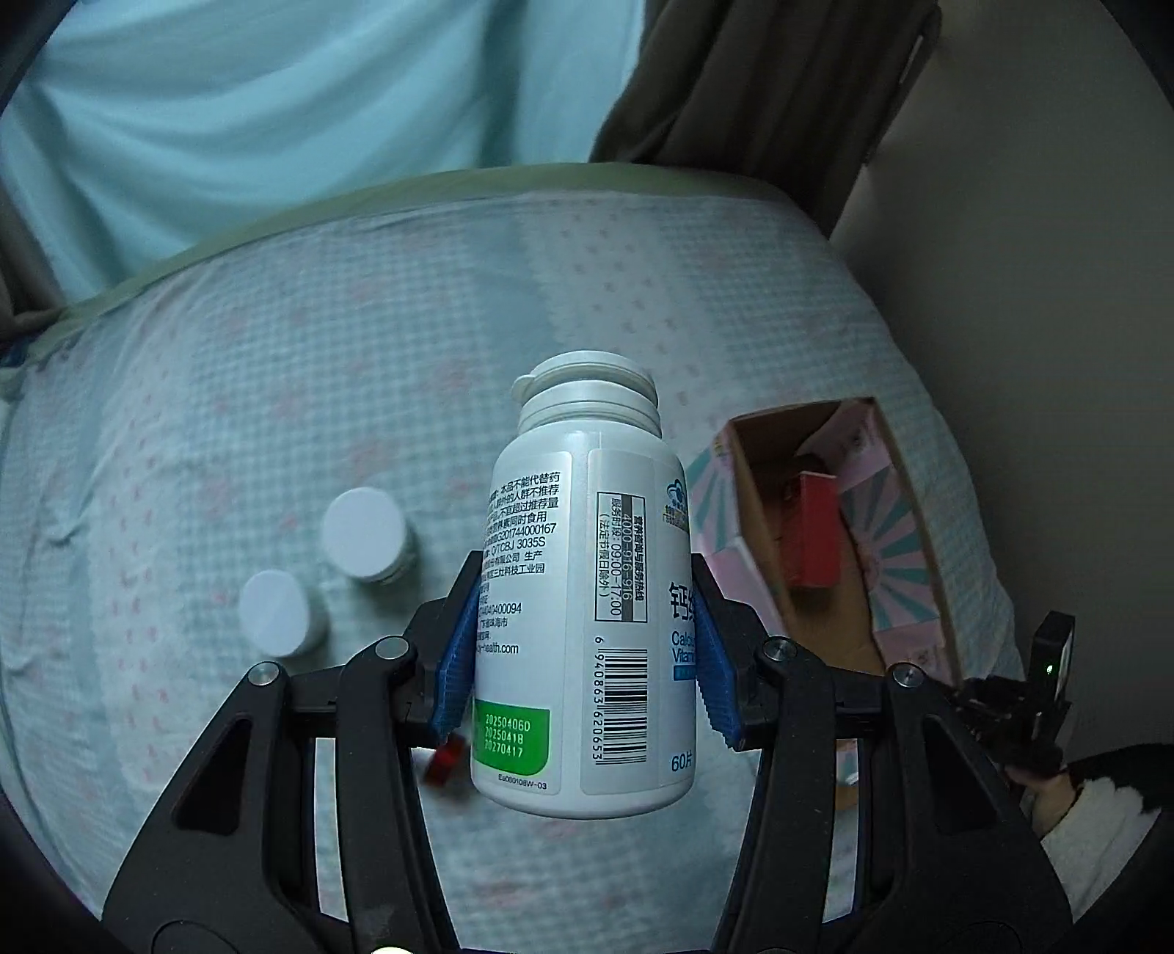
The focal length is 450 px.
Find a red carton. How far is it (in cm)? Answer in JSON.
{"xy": [815, 539], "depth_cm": 35.1}
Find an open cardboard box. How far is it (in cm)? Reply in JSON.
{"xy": [785, 430], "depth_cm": 35.8}
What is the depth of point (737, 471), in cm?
30.4
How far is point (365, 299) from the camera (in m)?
0.428
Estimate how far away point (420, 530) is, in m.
0.350
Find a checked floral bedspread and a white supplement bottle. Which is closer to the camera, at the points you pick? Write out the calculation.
Checked floral bedspread: pixel (219, 366), depth ≈ 37.2 cm
White supplement bottle: pixel (587, 557), depth ≈ 8.4 cm
Depths: 8.4 < 37.2
Answer: white supplement bottle
